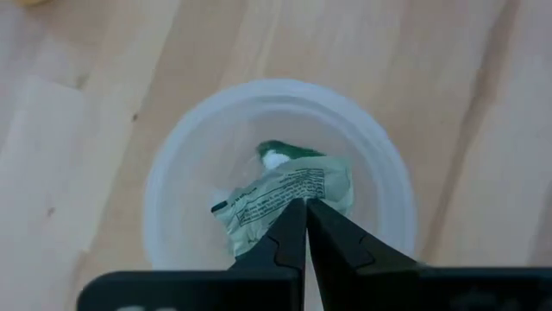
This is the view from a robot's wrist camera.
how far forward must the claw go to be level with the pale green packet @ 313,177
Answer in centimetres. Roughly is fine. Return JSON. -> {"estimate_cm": 1}
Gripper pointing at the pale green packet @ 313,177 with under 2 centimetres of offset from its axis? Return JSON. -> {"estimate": true}
